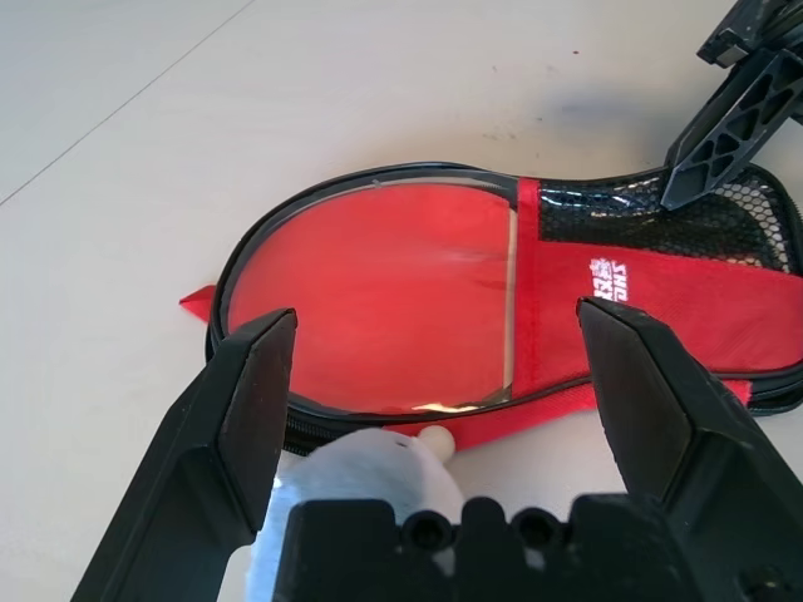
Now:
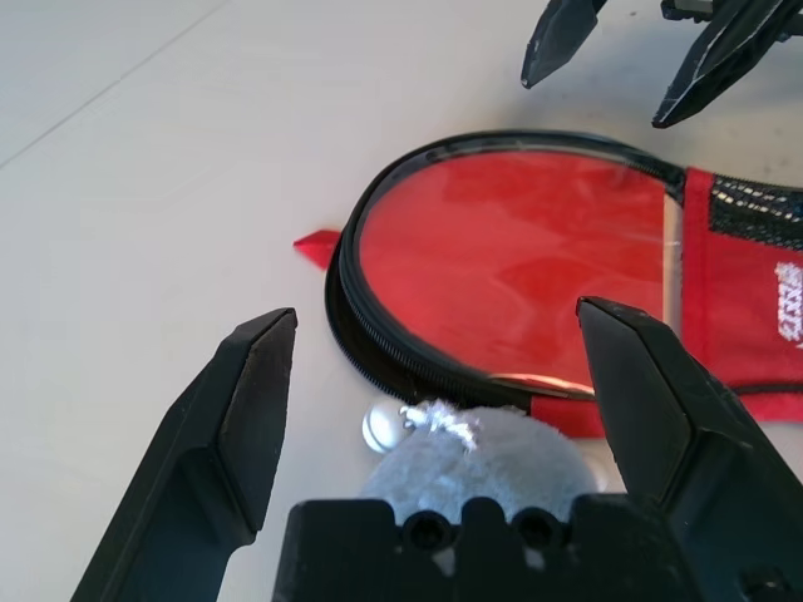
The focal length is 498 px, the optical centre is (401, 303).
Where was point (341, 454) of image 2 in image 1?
hidden
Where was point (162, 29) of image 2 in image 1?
[119, 86]
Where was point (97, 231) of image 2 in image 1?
[55, 299]
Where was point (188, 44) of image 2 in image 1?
[145, 101]
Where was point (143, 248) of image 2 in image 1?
[103, 315]
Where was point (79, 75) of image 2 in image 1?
[36, 137]
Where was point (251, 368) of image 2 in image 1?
on the gripper
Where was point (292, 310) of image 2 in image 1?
on the gripper
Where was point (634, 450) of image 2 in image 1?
on the gripper
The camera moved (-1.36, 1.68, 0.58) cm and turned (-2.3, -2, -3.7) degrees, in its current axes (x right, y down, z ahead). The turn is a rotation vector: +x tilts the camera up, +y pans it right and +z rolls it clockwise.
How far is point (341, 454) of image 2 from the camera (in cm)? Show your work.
Match in image 1: hidden, so can't triangulate
Depth ≈ 20.6 cm
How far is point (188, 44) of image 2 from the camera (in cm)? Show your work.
Match in image 1: (145, 101)
Lens distortion: small
Without the rotation = (145, 101) rotated by (2.3, 2, 3.7) degrees = (176, 65)
Parallax in y = 65 − 44 = 21 px
Pixels from centre = 65 − 303 = -238 px
Depth = (focal length × move down − pixels from centre × move ahead) ÷ parallax = (498 × 1.68 − (-238) × 0.58) ÷ 21 = (836.64 − (-138.04)) ÷ 21 = 974.68 ÷ 21 = 46.4 cm
